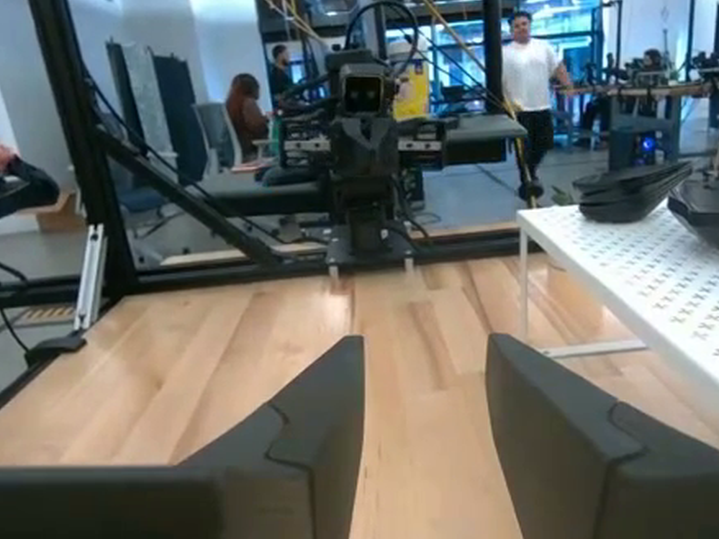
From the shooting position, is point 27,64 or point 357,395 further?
point 27,64

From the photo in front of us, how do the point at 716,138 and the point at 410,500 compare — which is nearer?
the point at 410,500

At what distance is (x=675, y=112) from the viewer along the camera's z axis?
14.577 ft

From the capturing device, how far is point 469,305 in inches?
24.05

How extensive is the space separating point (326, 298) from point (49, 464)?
34.5cm

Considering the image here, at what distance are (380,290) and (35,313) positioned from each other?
18.94 inches

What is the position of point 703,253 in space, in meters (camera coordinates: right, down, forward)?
(0.210, -0.010, 0.314)

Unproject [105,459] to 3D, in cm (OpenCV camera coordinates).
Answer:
(-19.5, 14.7, 41.4)

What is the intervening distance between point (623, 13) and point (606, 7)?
0.16m

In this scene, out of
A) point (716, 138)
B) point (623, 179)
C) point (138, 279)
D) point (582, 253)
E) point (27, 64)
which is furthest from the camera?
point (27, 64)

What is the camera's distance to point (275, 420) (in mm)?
68

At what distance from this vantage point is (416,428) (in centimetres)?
40.8

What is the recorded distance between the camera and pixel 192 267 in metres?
0.81

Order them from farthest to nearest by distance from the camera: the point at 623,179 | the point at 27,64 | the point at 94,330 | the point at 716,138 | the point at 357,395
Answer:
the point at 27,64
the point at 716,138
the point at 94,330
the point at 623,179
the point at 357,395

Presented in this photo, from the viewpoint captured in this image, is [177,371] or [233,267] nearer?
[177,371]

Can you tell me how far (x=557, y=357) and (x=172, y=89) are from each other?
446.1 cm

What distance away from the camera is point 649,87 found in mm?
4442

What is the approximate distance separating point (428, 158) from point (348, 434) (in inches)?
22.41

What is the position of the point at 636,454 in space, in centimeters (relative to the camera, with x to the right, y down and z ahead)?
(3.2, 2.1, 6.0)

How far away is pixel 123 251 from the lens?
758 millimetres

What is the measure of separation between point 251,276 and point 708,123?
4.80 metres

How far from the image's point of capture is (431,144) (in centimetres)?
61.4

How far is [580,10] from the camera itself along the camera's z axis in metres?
4.48
